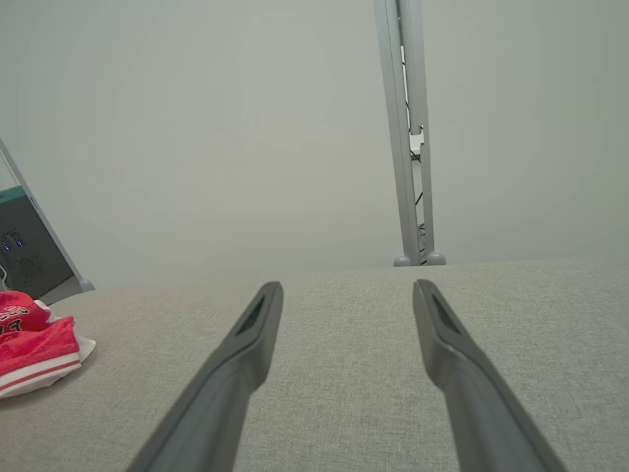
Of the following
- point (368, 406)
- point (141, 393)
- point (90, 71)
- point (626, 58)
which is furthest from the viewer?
point (90, 71)

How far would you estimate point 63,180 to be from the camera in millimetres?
872

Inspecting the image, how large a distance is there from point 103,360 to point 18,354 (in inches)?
2.95

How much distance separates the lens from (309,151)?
66.5 cm

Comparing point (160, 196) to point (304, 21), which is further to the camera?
point (160, 196)

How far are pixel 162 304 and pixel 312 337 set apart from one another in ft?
0.858

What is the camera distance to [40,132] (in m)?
0.833

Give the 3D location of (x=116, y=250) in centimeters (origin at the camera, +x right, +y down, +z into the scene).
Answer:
(-53.5, 4.0, 91.5)

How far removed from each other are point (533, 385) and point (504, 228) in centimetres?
48.5

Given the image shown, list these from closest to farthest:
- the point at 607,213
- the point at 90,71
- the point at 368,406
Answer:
the point at 368,406, the point at 607,213, the point at 90,71

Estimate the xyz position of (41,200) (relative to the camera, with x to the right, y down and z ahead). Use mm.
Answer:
(-735, -95, 921)

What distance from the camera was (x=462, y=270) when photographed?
0.382 m

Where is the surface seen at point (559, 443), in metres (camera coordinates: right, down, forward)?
(0.140, 0.119, 0.160)

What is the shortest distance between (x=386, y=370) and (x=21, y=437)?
12.33 inches

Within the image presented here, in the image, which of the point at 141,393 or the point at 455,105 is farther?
the point at 455,105

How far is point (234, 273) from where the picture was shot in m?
0.831

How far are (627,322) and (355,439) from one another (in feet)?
0.806

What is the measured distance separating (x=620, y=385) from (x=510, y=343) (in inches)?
2.88

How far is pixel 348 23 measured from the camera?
569 mm

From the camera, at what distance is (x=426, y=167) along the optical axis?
61.8 centimetres

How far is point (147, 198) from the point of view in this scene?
818 mm

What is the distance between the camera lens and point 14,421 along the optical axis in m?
0.289

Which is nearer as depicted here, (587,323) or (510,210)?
(587,323)
